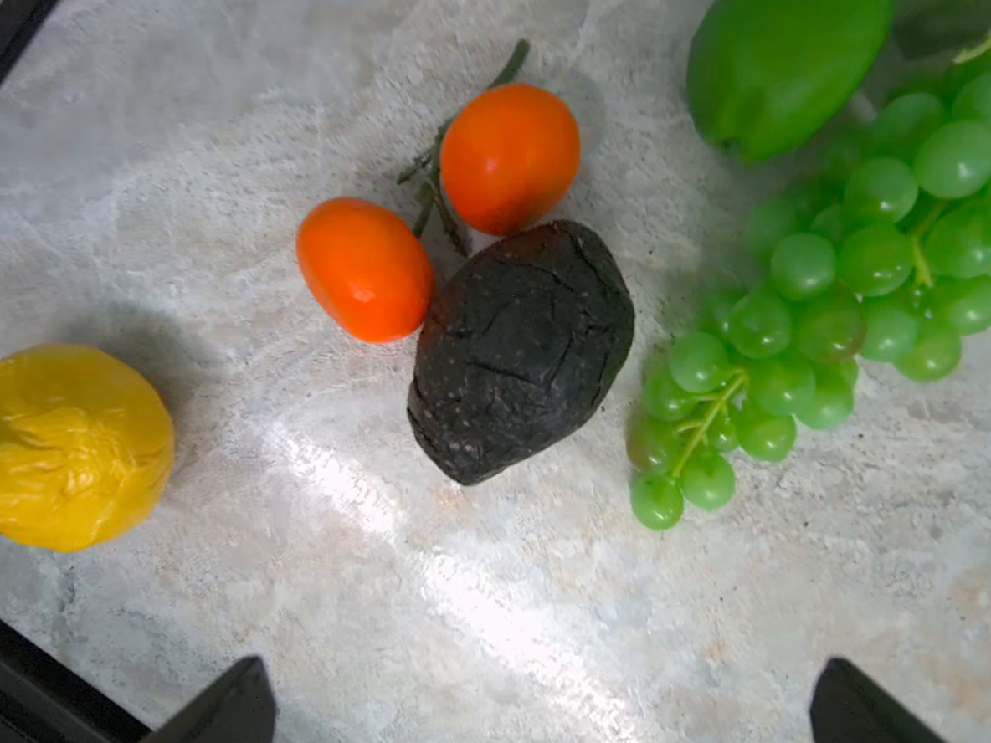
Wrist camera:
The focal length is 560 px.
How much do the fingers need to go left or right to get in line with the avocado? Left by 0.004 m
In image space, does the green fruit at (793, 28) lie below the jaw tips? Nope
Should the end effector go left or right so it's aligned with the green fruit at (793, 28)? Right
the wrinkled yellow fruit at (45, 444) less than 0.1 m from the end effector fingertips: Nope
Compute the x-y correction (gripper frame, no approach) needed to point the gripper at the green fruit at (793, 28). Right by 0.068 m, up by 0.095 m
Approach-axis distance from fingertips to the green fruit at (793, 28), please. Roughly 0.105 m
